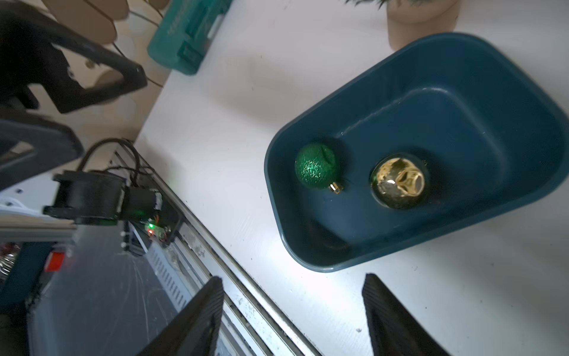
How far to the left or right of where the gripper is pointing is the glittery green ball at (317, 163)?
Maybe 33 mm to the right.
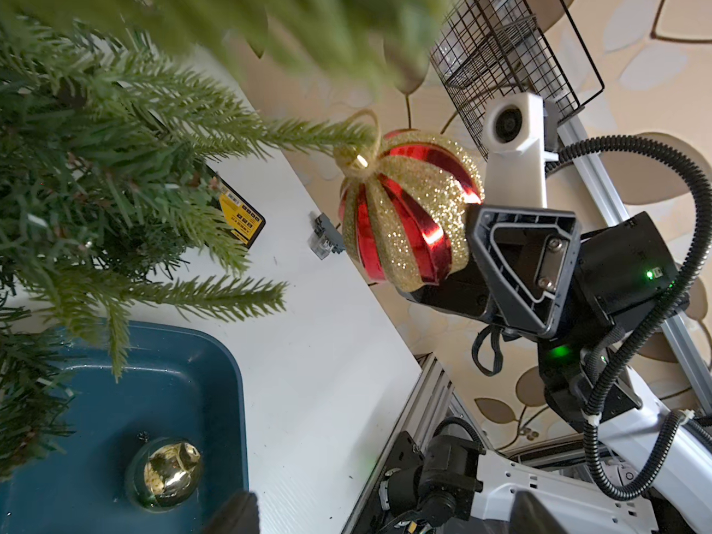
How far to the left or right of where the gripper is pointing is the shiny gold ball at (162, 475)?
Maybe 183 mm to the left.
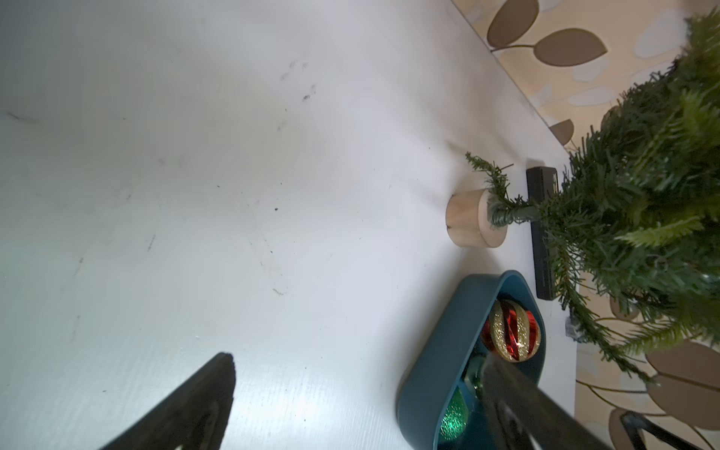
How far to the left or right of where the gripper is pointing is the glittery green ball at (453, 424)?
Maybe 102 mm to the right.
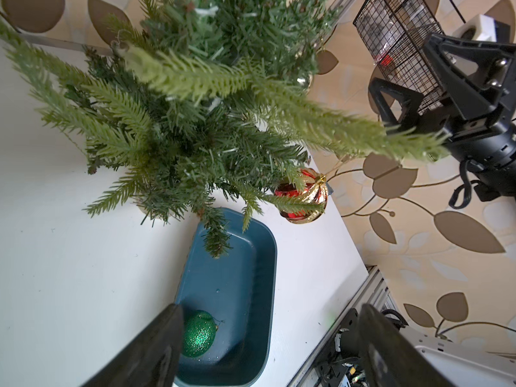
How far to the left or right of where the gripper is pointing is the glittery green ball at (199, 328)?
Maybe 103 mm to the left.
